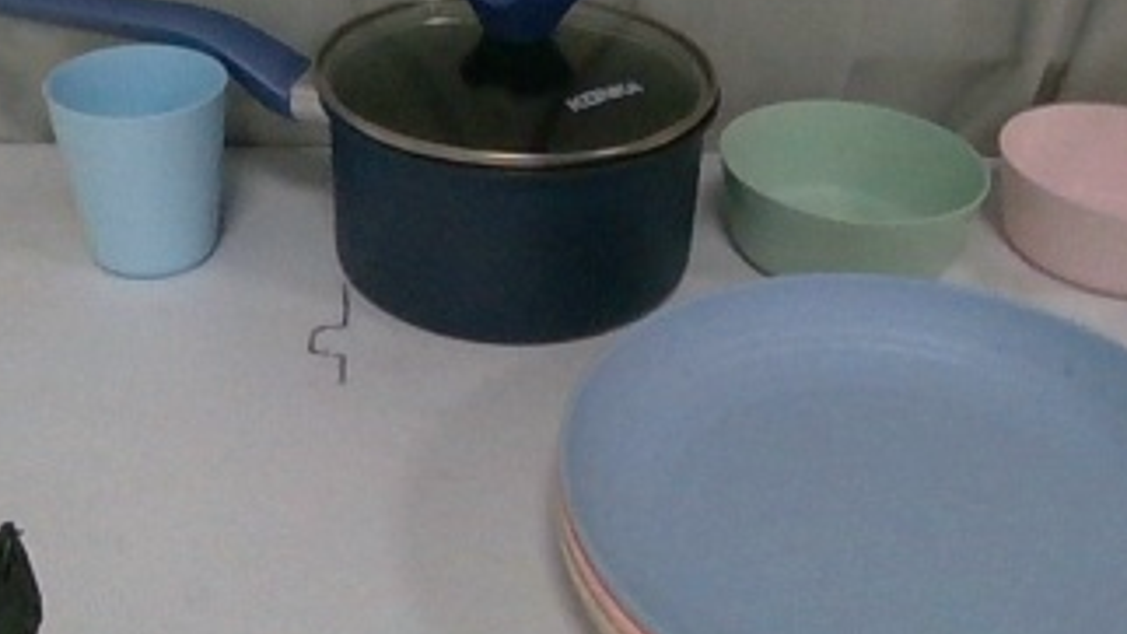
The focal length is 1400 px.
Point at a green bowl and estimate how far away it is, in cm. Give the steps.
Location: (841, 187)
Edge pixels: (724, 185), (983, 191)
Size in pixels = sqrt((983 - 724)**2 + (191 - 185)**2) = 259 px
True size ~ 11.3 cm
Depth = focal length * true size / size in pixels = 1400 * 11.3 / 259 = 61.1 cm
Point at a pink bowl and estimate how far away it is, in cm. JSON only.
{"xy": [1072, 204], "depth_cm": 60.7}
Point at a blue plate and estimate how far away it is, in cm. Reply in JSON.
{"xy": [894, 506], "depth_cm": 47.4}
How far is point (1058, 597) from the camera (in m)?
0.438
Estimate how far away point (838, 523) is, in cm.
46.6
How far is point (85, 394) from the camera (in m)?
0.541
